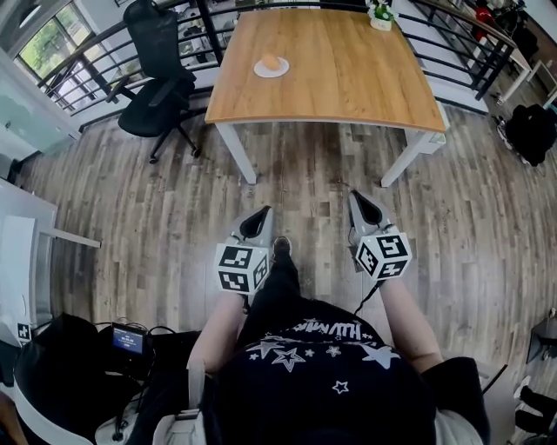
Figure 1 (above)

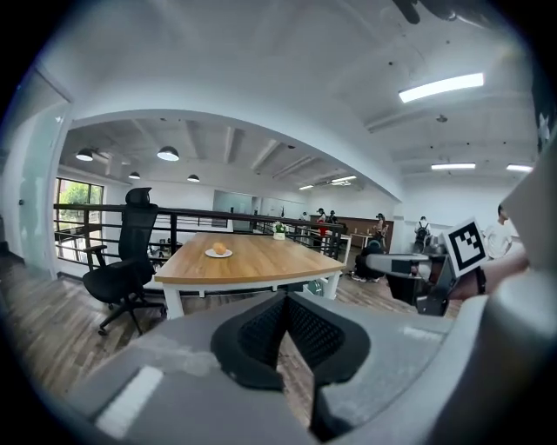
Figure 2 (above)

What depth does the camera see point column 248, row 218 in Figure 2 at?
1.54 m.
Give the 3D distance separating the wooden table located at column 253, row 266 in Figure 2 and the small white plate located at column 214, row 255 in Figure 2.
0.24 m.
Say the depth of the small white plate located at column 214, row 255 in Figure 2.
0.67 m.
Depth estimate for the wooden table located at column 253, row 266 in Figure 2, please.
0.63 m.
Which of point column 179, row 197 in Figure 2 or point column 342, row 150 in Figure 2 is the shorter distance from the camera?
Point column 342, row 150 in Figure 2.
